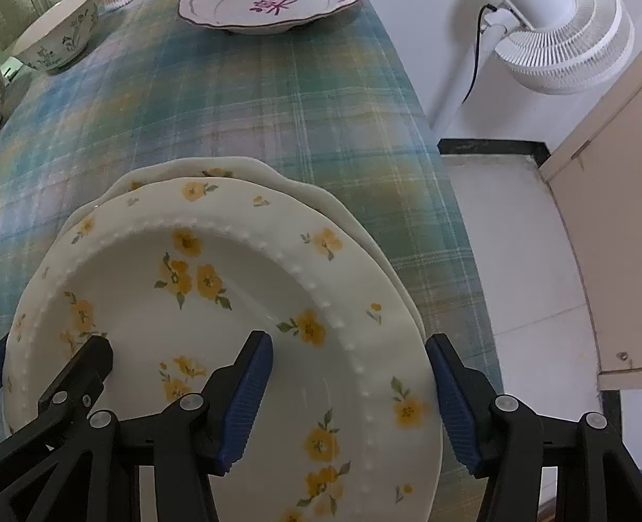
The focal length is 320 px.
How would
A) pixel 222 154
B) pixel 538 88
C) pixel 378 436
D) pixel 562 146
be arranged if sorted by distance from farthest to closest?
pixel 562 146, pixel 538 88, pixel 222 154, pixel 378 436

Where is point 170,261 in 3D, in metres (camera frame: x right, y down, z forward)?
(-0.067, 0.001, 0.133)

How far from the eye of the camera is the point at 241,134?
0.20 meters

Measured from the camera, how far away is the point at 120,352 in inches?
5.20

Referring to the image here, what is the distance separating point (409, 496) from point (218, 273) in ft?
0.37

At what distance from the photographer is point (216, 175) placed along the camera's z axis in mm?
144

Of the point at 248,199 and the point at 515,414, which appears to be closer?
the point at 515,414

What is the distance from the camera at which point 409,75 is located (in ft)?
2.22

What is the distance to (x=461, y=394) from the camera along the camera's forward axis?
0.08 meters

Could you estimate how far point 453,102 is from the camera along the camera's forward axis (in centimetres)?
56.3

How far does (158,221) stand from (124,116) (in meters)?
0.16

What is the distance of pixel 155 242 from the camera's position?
128mm

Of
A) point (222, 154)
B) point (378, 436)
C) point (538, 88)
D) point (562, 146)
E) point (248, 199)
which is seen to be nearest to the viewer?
point (378, 436)

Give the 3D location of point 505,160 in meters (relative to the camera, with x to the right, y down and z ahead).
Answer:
(0.697, -0.385, 1.048)

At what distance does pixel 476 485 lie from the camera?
0.430 ft

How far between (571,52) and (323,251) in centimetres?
49.7

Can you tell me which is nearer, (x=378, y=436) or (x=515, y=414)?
(x=515, y=414)

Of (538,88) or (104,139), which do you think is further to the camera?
(538,88)

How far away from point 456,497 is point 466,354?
0.273 ft

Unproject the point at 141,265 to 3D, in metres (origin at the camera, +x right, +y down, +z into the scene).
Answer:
(-0.082, 0.002, 0.132)

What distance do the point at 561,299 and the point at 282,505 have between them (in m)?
1.15

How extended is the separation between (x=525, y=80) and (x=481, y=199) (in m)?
0.64

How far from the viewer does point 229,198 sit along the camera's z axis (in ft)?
0.42
